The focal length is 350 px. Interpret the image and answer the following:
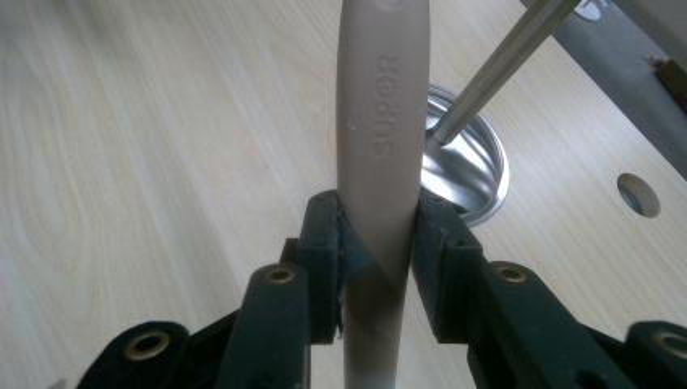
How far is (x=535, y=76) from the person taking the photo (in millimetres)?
384

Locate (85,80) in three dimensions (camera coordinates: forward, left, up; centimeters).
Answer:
(24.6, 18.1, 8.0)

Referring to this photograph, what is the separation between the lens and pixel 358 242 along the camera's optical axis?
8.9 cm

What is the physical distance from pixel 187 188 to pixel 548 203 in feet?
0.963

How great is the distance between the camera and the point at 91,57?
0.255 meters

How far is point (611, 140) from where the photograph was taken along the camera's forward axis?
0.372 m

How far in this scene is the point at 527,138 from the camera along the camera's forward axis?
0.338 m

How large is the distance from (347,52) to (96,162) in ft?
0.710

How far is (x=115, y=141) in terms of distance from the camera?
232 mm

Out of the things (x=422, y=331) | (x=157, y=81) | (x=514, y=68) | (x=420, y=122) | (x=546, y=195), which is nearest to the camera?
(x=420, y=122)

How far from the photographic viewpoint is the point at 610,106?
1.307 feet

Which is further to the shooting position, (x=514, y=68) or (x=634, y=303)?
(x=634, y=303)

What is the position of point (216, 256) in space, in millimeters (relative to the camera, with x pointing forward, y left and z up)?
(217, 78, -39)

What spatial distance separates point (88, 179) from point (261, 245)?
0.375ft

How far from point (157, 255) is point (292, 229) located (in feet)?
0.270

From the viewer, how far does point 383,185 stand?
83mm

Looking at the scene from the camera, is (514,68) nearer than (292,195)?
Yes

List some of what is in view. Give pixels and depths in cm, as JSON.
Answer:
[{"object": "beige SUPOR-marked handle", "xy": [381, 138], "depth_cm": 8.0}]
